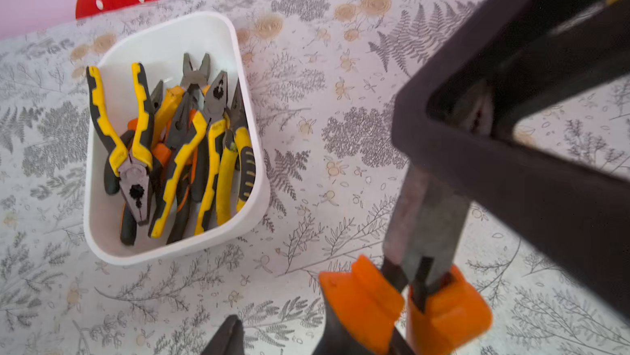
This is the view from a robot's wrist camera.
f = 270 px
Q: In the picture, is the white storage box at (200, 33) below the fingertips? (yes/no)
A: no
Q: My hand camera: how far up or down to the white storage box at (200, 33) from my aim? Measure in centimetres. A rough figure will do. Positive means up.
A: 8
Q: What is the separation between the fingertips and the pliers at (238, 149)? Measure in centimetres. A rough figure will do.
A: 19
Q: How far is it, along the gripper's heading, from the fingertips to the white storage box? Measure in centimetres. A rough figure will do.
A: 28
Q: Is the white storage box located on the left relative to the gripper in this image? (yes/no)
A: yes
